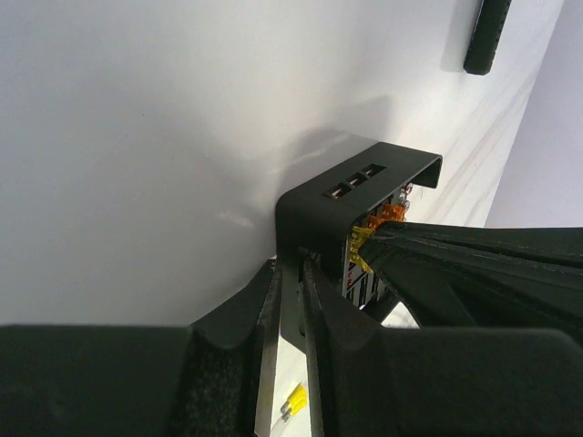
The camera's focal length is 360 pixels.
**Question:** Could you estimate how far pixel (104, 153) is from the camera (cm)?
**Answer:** 8.5 cm

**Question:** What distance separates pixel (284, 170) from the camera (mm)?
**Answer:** 139 mm

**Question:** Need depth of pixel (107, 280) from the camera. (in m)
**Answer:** 0.097 m

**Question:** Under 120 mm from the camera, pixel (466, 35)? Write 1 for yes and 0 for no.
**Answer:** 0

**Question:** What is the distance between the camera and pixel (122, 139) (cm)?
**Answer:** 8.7 cm

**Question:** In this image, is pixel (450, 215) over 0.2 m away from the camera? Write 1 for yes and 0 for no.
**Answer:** 1

